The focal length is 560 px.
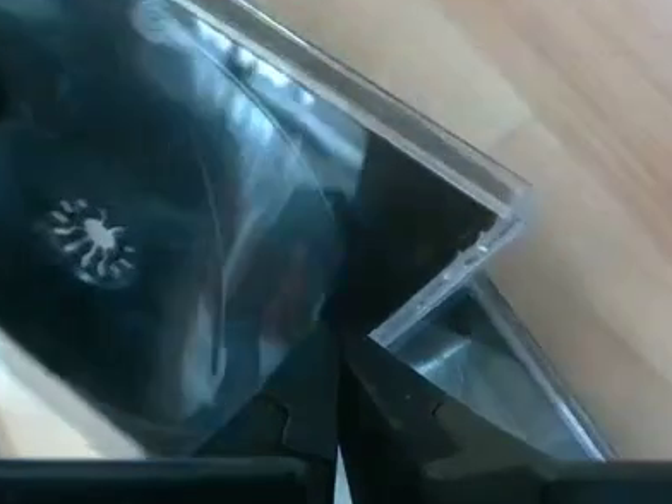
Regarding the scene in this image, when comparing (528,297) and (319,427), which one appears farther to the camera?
(528,297)

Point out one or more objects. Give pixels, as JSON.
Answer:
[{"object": "grey case", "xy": [126, 246]}]

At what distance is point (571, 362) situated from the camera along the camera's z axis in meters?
0.131

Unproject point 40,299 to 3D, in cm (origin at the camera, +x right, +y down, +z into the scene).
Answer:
(-8.4, 1.3, 15.1)

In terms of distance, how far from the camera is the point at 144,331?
0.479 ft

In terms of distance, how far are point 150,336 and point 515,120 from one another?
4.15 inches

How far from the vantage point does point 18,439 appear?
0.282 m

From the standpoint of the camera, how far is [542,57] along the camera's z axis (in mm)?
127

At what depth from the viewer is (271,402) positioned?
71 millimetres

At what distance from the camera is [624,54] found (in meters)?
0.119

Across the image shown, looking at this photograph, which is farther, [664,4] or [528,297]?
[528,297]

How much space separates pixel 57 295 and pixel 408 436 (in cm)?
12.2

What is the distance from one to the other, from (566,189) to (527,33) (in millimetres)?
36

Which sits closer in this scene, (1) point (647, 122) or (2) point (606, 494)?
(2) point (606, 494)

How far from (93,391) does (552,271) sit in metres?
0.122

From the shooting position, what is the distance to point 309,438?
0.062 meters

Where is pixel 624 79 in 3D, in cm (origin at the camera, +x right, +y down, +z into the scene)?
(5.8, -3.5, 11.9)

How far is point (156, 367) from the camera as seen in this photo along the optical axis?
146mm
